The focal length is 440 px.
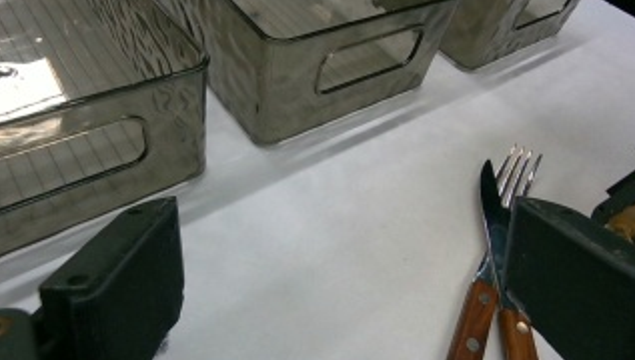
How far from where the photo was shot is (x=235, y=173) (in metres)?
0.25

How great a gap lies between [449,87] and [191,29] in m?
0.20

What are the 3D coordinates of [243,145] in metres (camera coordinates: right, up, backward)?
(-0.045, 0.021, -0.266)

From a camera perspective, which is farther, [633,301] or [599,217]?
[599,217]

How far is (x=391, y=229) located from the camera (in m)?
0.24

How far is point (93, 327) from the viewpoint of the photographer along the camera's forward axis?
0.06 meters

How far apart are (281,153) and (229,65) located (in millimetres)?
60

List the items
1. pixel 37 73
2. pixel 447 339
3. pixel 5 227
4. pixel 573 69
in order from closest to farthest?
pixel 5 227 < pixel 447 339 < pixel 37 73 < pixel 573 69

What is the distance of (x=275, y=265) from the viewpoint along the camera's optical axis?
0.22m

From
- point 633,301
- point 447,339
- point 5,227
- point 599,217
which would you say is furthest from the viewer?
point 599,217

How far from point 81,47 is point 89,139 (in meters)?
0.09

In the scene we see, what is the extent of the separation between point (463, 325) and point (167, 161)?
0.17 meters

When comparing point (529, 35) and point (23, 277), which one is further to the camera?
point (529, 35)

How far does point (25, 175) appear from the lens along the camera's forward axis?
0.22 metres

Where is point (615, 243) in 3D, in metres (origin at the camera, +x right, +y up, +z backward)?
(0.049, -0.010, -0.071)

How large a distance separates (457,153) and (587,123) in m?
0.13

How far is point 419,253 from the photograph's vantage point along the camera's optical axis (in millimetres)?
238

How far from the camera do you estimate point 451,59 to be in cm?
36.8

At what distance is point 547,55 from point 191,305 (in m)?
0.38

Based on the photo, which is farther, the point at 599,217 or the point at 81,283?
the point at 599,217

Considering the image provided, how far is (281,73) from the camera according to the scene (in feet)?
0.74

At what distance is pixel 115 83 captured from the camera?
0.28m

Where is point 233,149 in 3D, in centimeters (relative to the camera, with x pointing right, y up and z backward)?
(-5.1, 1.9, -26.3)
